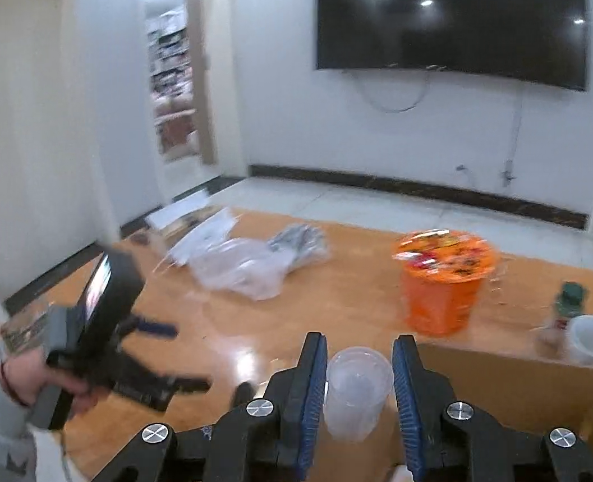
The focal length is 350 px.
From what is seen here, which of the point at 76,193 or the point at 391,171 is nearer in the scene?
the point at 76,193

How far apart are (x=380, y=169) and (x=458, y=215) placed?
1.948ft

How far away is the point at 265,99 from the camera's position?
2368mm

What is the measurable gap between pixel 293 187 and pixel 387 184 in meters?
0.669

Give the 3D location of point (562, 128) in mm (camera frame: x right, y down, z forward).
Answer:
(1379, -636, 1366)

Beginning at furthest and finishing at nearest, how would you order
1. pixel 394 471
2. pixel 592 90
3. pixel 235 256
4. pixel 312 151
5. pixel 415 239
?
1. pixel 312 151
2. pixel 592 90
3. pixel 235 256
4. pixel 415 239
5. pixel 394 471

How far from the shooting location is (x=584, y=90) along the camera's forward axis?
1139mm

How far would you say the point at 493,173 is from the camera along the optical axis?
1722 millimetres

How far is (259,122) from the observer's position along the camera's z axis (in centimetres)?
249.0

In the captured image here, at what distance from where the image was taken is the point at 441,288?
0.397 m

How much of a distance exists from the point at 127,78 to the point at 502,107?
2.126 metres

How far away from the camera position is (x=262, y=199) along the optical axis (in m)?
2.296

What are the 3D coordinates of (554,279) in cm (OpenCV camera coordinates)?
(46.5, 6.7, 50.0)

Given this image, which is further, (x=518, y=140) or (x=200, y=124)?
(x=200, y=124)

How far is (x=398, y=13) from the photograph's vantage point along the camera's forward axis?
5.046ft

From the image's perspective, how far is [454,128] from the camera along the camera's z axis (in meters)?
1.743

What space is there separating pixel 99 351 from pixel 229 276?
0.312m

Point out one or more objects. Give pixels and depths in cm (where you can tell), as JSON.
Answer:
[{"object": "small clear plastic bottle", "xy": [358, 394]}, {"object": "open brown cardboard box", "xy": [512, 385], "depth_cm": 18.3}]
